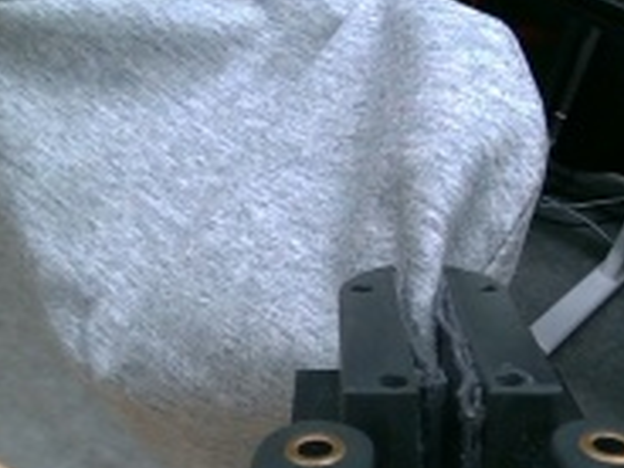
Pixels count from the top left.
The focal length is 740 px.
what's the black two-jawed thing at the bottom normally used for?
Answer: gripping and picking things up
Okay, point 276,415 versus point 588,245: which one's closer to the camera?
Answer: Point 276,415.
how far away is the spot at 181,178 from the camera in this shot
Answer: Around 17.4 centimetres.
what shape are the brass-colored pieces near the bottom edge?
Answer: they're round rings with a dark hole in the middle.
Let me check the distance from point 195,449 to point 612,222.
Answer: Around 186.7 centimetres.
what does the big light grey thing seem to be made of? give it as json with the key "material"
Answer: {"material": "fabric"}
Roughly how much farther back than point 18,340 is point 530,283?
Answer: Around 143.4 centimetres.
